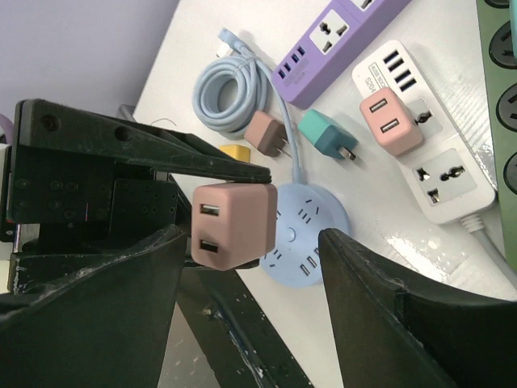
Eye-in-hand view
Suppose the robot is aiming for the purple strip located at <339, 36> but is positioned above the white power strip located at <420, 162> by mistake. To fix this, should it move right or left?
Left.
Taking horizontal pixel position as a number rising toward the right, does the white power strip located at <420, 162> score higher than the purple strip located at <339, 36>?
Yes.
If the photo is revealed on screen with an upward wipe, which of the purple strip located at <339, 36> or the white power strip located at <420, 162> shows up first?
The white power strip.
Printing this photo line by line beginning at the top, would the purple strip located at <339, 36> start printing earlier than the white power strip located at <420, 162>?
Yes.
